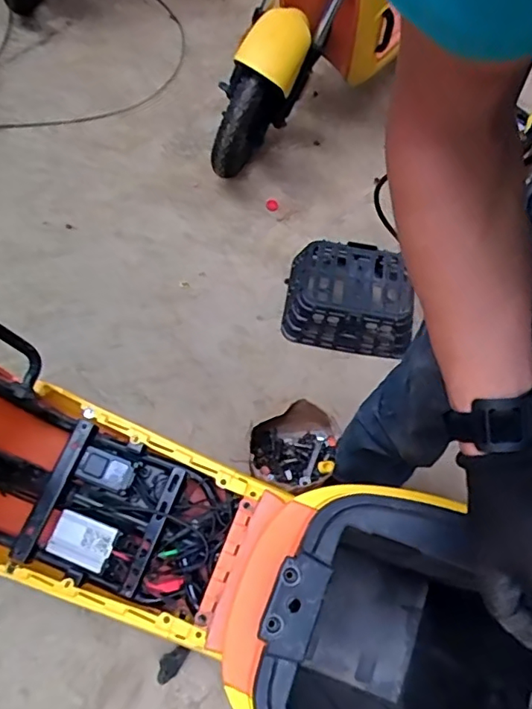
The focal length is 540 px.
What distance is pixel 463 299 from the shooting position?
13.40 inches

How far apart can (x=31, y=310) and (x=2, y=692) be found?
0.793 meters

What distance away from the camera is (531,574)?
35.7 centimetres

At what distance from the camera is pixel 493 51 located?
0.248 metres

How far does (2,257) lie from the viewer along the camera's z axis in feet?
4.621

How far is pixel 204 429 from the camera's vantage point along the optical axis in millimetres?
1183

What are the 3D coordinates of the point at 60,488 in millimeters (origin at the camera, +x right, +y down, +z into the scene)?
(-325, 214, 860)

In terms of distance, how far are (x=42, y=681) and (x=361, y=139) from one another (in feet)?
5.031

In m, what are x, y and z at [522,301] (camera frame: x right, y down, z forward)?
(0.165, -0.034, 0.348)

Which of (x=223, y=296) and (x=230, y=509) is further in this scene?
(x=223, y=296)

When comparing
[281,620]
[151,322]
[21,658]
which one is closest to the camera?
[281,620]

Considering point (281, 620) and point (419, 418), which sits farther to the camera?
point (419, 418)

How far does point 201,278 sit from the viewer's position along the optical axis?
1.401 metres

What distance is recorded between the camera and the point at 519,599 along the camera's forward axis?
39.1 centimetres

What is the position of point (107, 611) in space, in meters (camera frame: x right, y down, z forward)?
(-0.230, 0.375, 0.785)

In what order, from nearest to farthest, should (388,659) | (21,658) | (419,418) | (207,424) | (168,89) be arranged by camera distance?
(419,418) < (388,659) < (21,658) < (207,424) < (168,89)

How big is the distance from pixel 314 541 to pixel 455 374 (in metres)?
0.219

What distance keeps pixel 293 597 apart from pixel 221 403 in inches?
29.77

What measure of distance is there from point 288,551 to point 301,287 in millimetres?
808

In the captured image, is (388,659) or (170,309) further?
(170,309)

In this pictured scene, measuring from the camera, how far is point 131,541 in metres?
0.862

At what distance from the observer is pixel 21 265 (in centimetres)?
139.6

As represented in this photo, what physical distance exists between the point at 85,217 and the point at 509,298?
4.475ft
